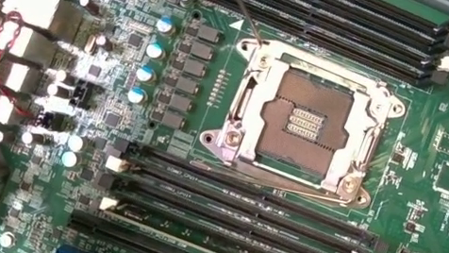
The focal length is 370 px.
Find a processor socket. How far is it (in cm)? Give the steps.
Position in the image: (306, 112)
Endpoints: (234, 98), (373, 152)
Apparent size = √((373 - 234)² + (152 - 98)²) = 149 px
Physical size ≈ 8.4 cm
Distance from the camera = focal length · physical size / apparent size = 370 · 8.4 / 149 = 20.9 cm
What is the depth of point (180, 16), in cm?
21.0
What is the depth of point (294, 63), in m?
0.213
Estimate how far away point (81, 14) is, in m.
0.207
